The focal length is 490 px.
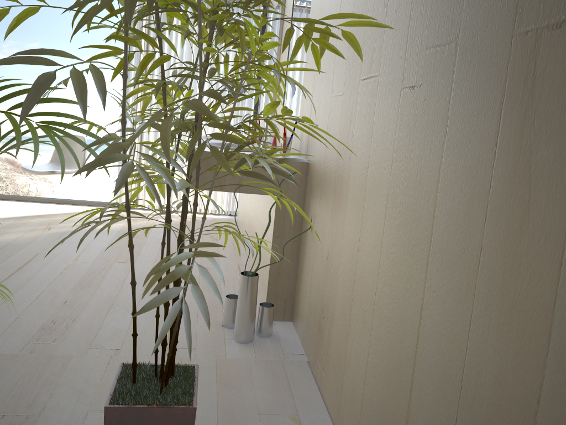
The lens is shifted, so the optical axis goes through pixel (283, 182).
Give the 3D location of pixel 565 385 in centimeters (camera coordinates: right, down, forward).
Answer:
(35, 25, 61)

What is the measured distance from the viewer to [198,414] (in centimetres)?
153

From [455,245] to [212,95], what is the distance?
1.69 ft

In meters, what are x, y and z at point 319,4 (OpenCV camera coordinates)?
(0.17, -0.84, 2.32)

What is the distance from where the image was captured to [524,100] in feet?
2.43

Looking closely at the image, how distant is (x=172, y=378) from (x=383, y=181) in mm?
736

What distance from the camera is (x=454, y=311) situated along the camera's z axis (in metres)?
0.89

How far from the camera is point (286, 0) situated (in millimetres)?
3477

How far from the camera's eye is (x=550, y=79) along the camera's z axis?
0.69 m

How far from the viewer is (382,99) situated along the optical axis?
4.45 feet

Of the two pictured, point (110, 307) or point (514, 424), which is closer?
point (514, 424)

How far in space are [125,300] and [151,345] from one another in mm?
508

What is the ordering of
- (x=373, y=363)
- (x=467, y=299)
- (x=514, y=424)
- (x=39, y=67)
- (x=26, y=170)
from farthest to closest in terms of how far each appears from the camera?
(x=39, y=67) > (x=26, y=170) > (x=373, y=363) > (x=467, y=299) > (x=514, y=424)

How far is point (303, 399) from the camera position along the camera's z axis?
1.67 metres

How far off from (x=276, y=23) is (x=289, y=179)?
9.55ft

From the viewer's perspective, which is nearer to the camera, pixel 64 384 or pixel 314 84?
pixel 64 384

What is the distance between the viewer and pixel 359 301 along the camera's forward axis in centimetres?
141

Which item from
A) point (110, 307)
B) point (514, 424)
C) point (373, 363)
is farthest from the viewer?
point (110, 307)

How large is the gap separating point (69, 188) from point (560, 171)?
15.1 m

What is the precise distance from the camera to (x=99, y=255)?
3.08m

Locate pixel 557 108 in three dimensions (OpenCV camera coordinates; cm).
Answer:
(38, -10, 67)

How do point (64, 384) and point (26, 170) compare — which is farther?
point (26, 170)

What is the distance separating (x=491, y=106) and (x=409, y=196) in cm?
34
